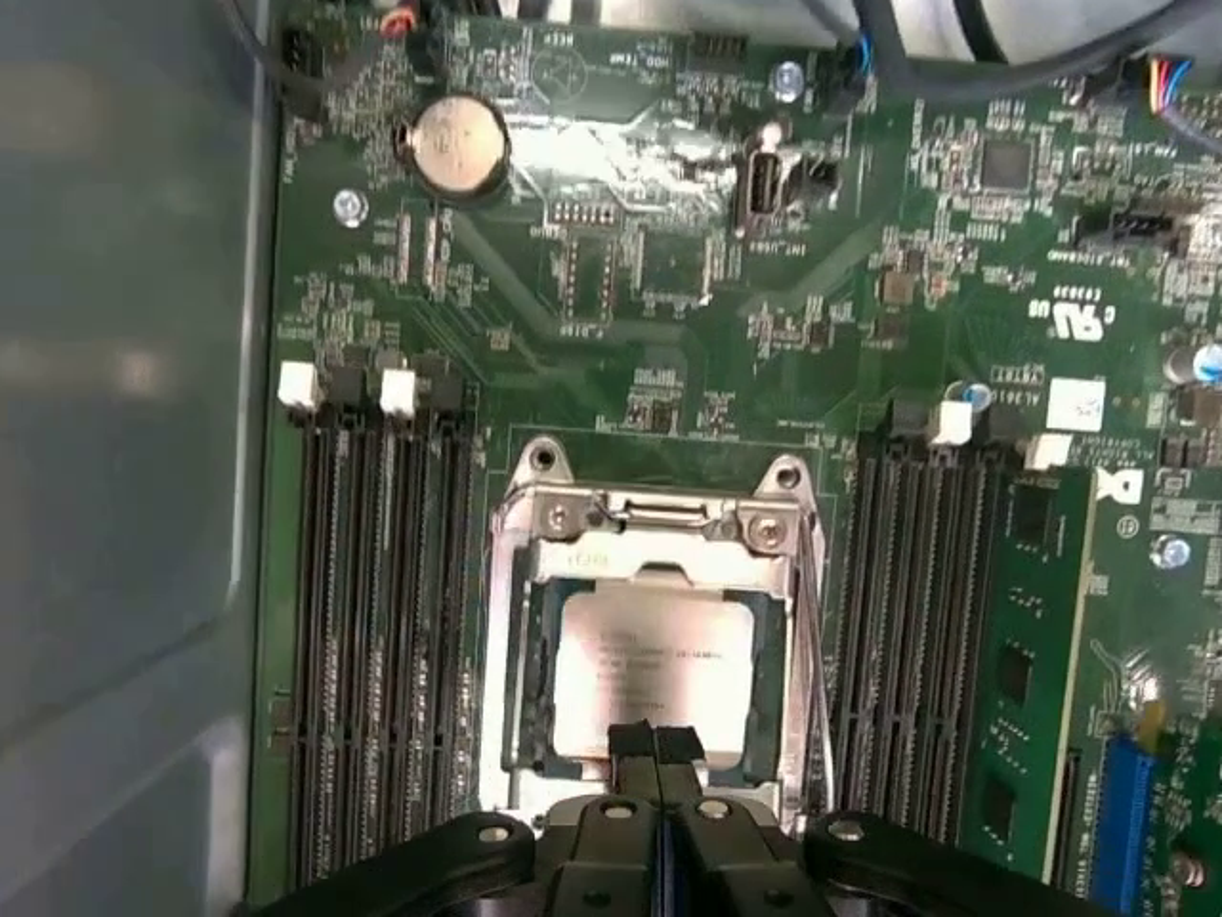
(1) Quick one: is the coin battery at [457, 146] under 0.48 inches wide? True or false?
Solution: false
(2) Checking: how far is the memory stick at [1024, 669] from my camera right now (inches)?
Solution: The camera is 6.2 inches from the memory stick at [1024, 669].
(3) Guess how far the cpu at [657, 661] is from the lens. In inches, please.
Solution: 6.7 inches from the camera.
